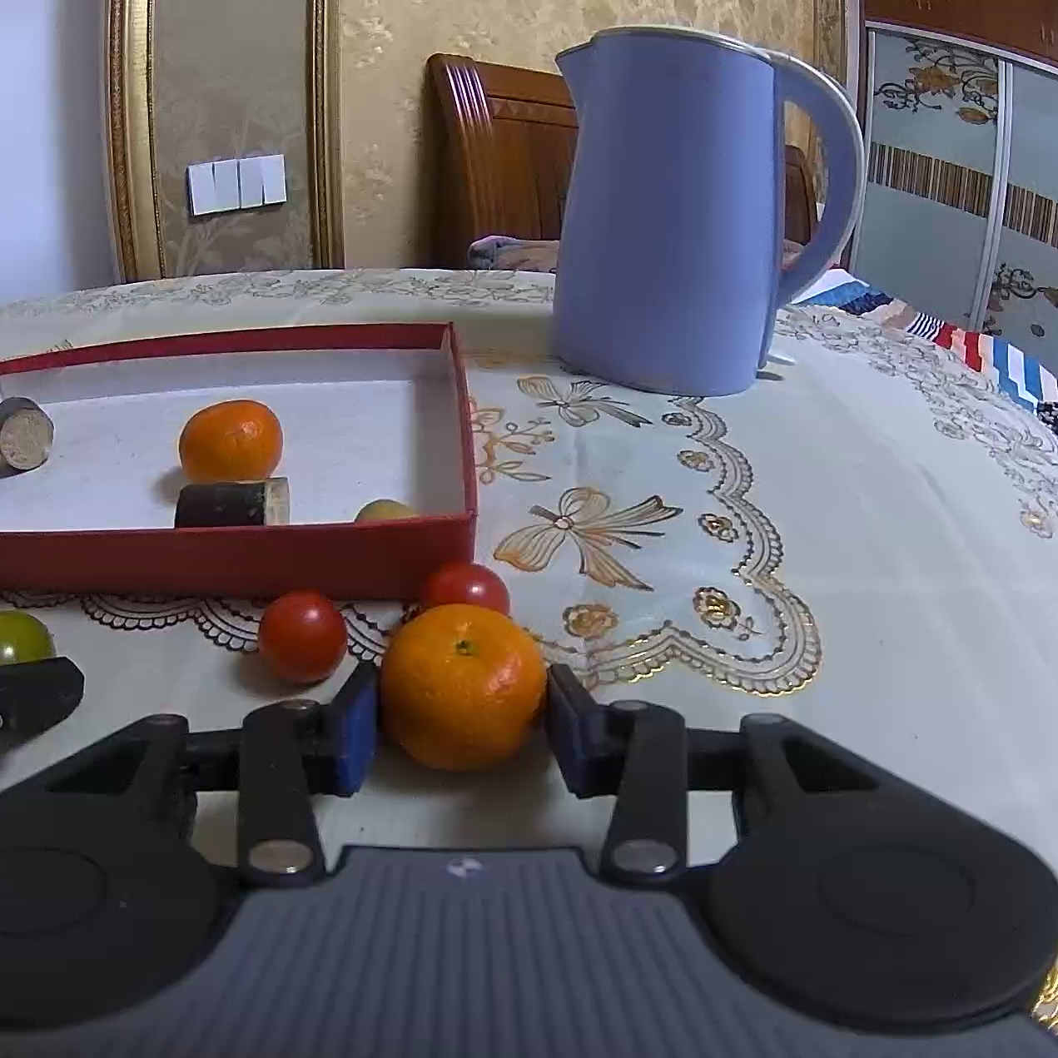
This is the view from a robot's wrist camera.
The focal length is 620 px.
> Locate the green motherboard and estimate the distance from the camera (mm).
I can't find the green motherboard in this picture.
> Any orange in view?
Yes
> Give the pixel coordinates of a red box.
147,553
> At what distance from the camera does the embroidered cream cloth at pixel 813,498 appear? Measure in mm. Reply in plain English.
It's 266 mm away.
